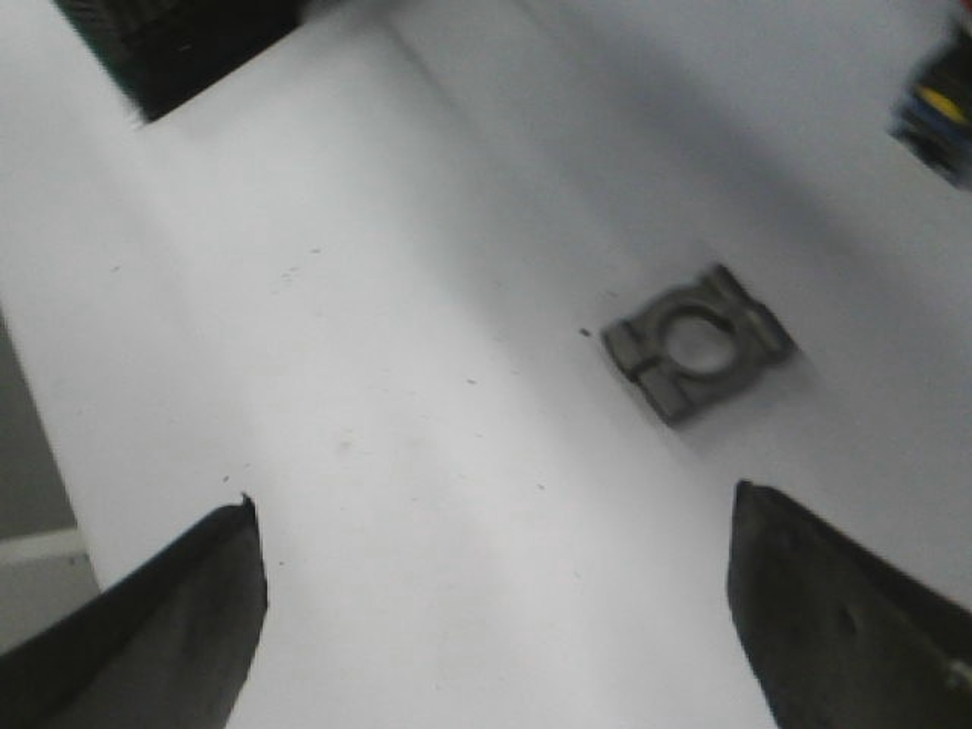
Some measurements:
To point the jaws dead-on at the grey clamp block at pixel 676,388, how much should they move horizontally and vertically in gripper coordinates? right by 0.064 metres / down by 0.034 metres
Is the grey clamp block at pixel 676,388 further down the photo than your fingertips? no
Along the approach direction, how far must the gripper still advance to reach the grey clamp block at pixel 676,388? 0.143 metres
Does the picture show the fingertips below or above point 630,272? below
